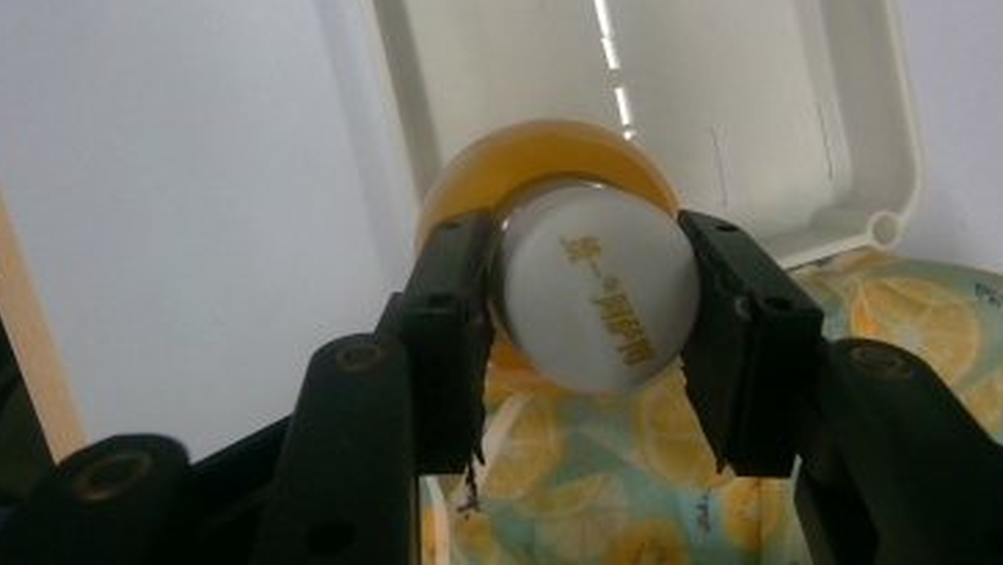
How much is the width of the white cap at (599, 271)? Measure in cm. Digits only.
3.0
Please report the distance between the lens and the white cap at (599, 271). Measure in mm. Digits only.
90
